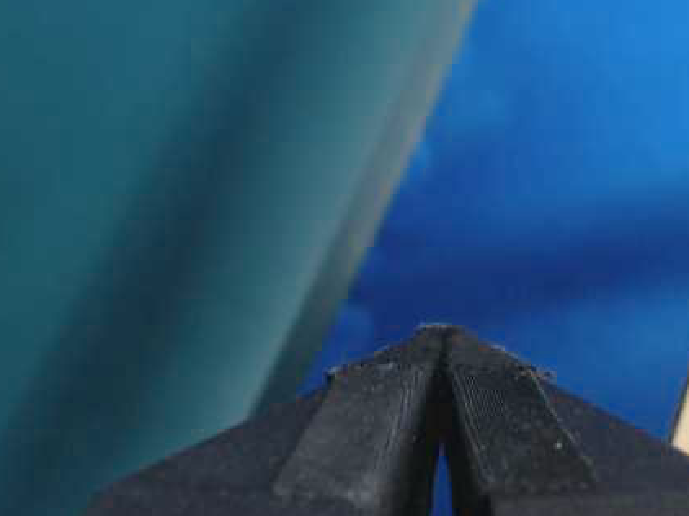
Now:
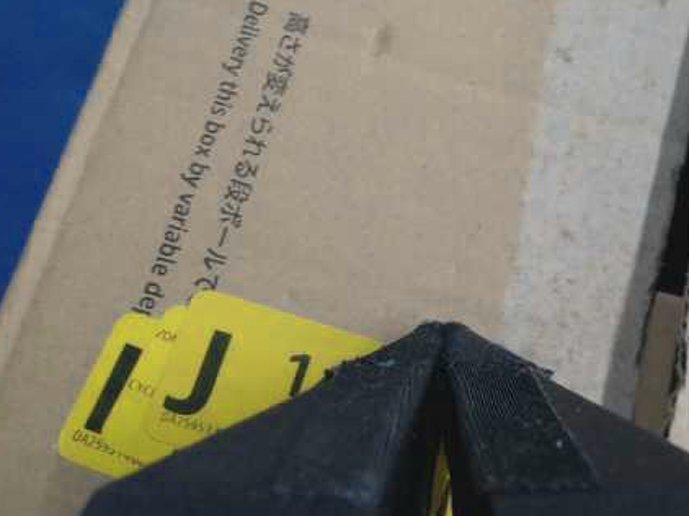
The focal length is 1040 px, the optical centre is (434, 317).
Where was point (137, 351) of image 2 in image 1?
out of view
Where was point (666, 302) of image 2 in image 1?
out of view
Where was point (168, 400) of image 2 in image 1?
out of view
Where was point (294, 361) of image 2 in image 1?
out of view
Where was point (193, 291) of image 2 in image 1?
out of view
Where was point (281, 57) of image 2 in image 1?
out of view
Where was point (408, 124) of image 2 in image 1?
out of view
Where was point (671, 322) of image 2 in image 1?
out of view
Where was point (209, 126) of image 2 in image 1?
out of view
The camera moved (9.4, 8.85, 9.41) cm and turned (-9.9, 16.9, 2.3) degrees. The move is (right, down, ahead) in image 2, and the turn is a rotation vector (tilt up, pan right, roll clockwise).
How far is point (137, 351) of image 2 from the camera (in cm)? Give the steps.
In image 1: out of view, so can't triangulate
Estimated depth ≈ 16.9 cm
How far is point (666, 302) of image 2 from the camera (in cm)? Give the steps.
In image 1: out of view, so can't triangulate
Estimated depth ≈ 18.4 cm
